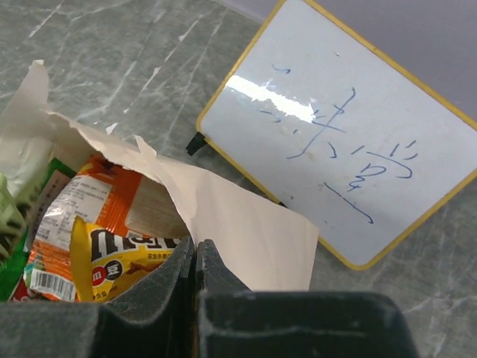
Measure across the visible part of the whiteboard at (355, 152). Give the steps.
Physical size ~ 29.7 cm
Edge pixels: (236, 64), (434, 210)
Apparent size = sqrt((434 - 236)**2 + (210 - 64)**2) = 246 px
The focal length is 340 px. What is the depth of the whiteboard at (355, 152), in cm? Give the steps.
Depth = focal length * physical size / apparent size = 340 * 29.7 / 246 = 41.0 cm
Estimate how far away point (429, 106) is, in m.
0.37
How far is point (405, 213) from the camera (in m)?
0.40
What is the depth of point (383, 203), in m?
0.40
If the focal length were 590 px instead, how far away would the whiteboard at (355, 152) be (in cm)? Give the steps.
Depth = focal length * physical size / apparent size = 590 * 29.7 / 246 = 71.2 cm
